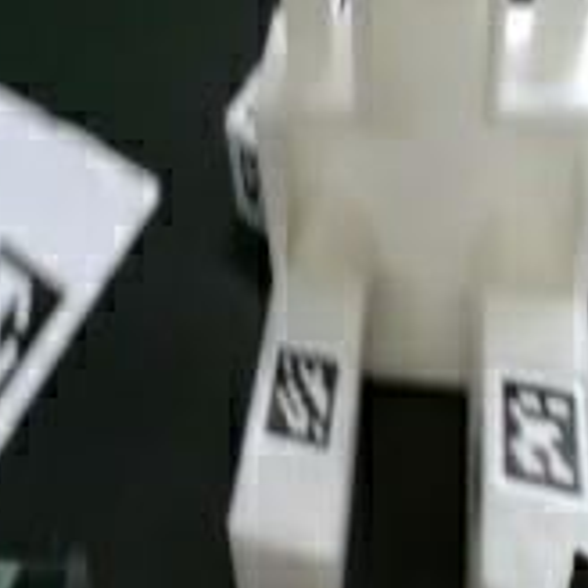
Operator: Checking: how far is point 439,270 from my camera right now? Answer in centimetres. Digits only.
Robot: 18.7
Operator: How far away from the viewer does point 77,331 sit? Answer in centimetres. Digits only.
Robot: 23.9
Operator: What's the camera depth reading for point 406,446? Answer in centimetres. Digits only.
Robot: 19.4
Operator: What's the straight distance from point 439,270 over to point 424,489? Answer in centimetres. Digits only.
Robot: 4.1
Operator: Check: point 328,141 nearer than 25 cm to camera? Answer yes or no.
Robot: yes
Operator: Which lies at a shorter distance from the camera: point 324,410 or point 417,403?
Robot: point 324,410
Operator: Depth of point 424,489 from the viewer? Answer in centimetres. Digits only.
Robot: 18.7
